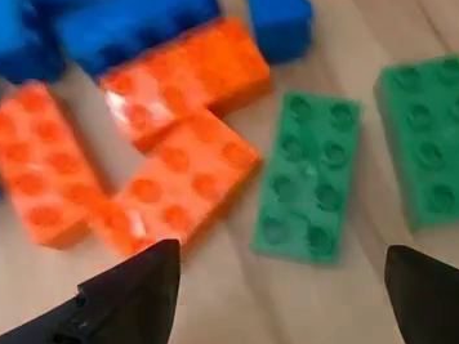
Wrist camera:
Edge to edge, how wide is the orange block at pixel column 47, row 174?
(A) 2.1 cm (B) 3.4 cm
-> B
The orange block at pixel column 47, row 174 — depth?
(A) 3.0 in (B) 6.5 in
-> B
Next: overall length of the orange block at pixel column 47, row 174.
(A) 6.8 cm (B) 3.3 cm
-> A
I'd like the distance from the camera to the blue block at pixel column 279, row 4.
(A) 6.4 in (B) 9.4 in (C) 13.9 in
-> A
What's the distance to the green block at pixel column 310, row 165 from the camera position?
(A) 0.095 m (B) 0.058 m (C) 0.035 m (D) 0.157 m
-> D
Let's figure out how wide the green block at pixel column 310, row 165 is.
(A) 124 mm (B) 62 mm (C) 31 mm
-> C
